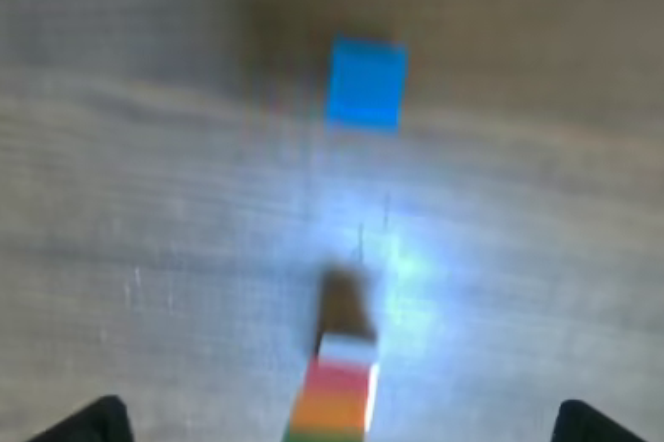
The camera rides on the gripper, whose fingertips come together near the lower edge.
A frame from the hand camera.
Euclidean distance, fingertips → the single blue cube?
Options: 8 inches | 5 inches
5 inches
